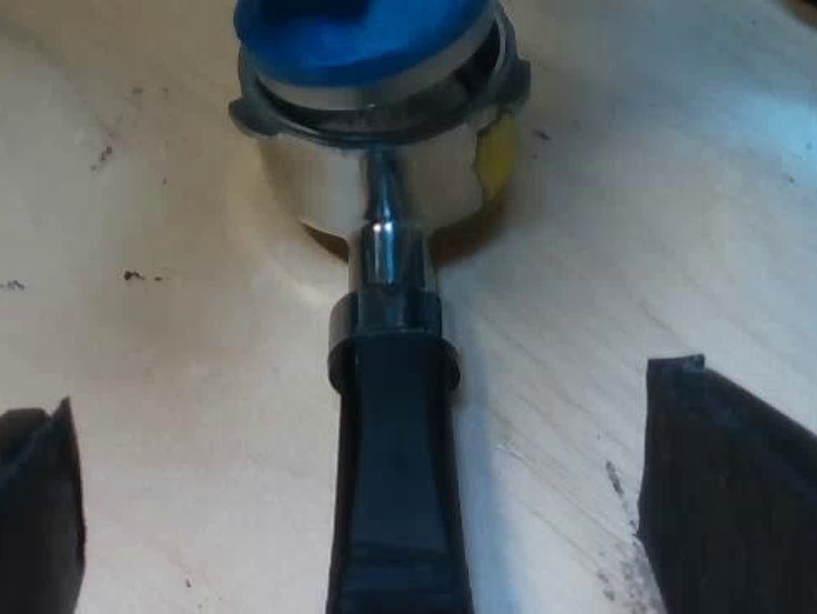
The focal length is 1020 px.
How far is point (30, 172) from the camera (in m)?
0.253
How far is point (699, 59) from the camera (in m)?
0.264
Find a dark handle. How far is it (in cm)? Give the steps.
Pixel: (397, 548)
Edge pixels: (339, 473), (456, 473)
Span in pixels = 456 - 339 = 117 px
Real span ≈ 2.1 cm
Depth = focal length * real span / span in pixels = 1020 * 2.1 / 117 = 18.3 cm
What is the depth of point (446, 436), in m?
0.185
